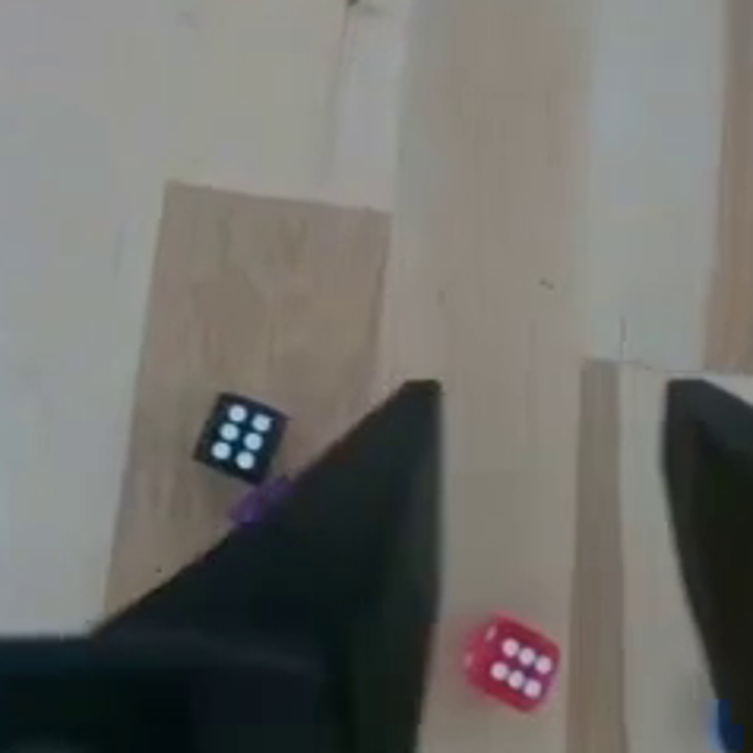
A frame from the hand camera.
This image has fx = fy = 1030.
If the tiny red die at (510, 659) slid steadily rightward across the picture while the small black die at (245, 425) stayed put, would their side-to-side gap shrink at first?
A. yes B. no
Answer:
B. no
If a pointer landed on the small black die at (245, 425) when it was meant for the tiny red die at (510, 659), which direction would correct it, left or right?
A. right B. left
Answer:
A. right
